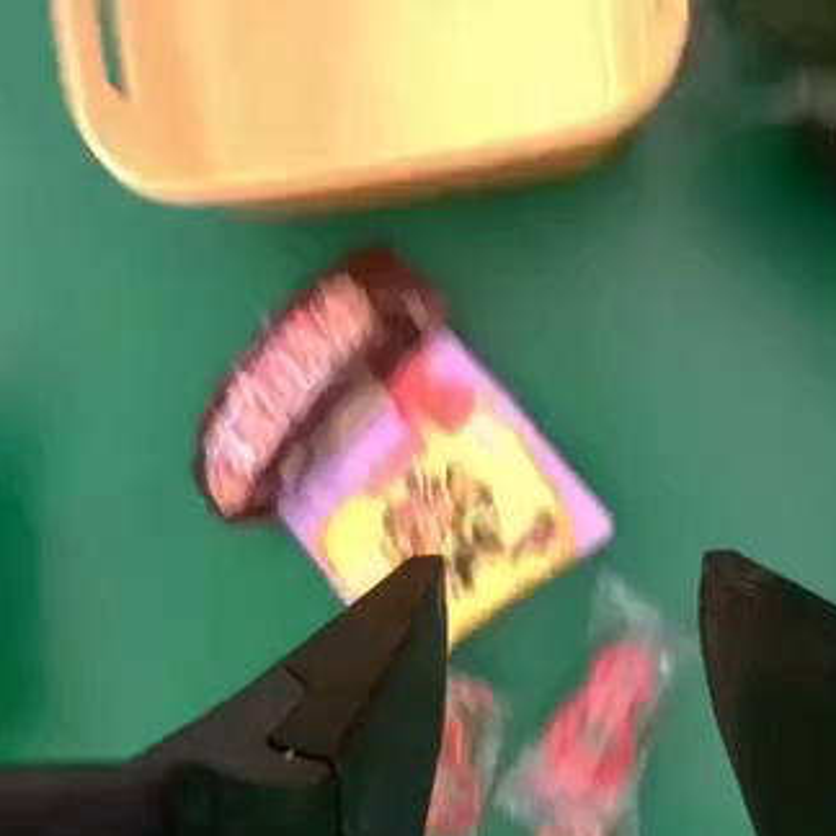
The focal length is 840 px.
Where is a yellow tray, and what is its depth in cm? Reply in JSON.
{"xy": [295, 104], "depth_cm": 26.0}
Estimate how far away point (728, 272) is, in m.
0.254
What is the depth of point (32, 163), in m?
0.273
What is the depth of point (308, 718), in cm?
6.5
